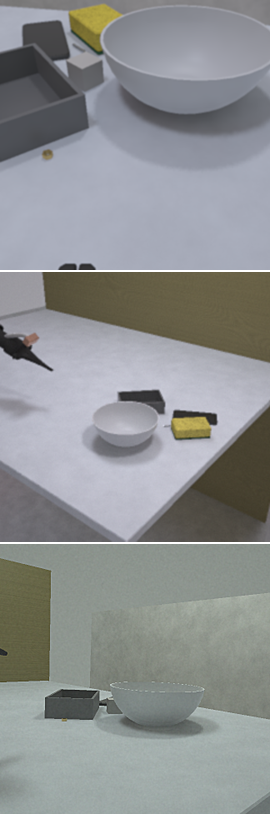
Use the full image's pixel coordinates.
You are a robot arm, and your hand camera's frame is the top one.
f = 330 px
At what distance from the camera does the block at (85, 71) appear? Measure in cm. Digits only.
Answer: 39.8
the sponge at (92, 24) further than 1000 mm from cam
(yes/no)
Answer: no
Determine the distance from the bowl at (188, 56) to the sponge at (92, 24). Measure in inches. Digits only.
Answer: 6.2
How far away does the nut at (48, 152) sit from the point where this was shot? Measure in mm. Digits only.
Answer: 325
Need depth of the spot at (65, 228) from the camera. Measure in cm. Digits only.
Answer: 26.0
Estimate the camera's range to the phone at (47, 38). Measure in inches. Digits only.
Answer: 20.4
